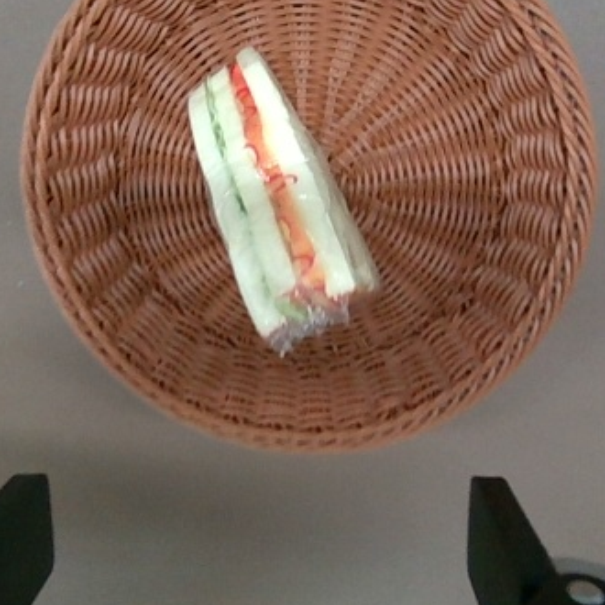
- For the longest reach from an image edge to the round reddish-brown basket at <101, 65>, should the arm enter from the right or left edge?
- right
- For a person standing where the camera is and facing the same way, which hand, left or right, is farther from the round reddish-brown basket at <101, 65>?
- right
